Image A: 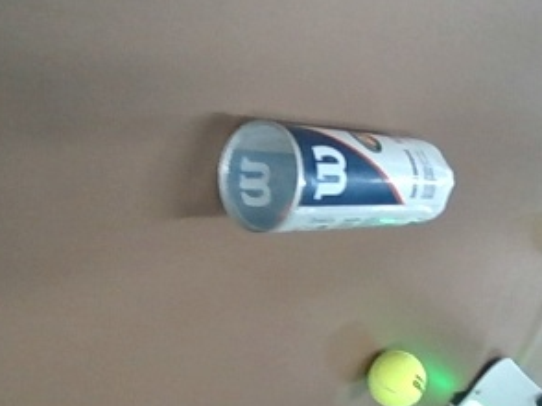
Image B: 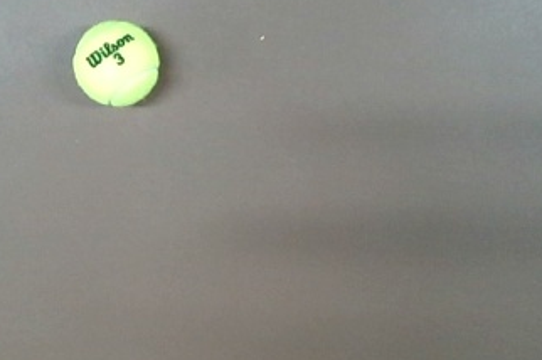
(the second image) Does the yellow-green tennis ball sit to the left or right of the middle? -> left
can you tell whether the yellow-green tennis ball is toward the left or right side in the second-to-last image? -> right
